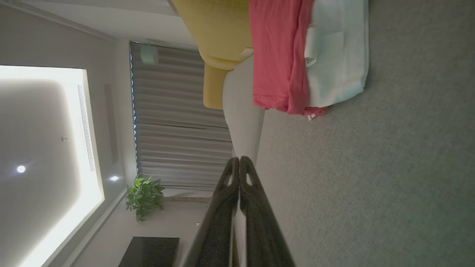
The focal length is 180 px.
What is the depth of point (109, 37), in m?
2.99
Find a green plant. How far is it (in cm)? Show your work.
Location: (144, 191)
Opposite edges: (144, 220), (145, 180)
Span in pixels = √((145 − 144)² + (220 − 180)²) = 40 px
Real span ≈ 75.3 cm
Distance = focal length × real span ÷ span in pixels = 180 × 75.3 ÷ 40 = 338.9 cm
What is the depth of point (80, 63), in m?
2.55
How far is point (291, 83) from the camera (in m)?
0.18
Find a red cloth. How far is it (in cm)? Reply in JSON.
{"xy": [279, 17], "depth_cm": 18.9}
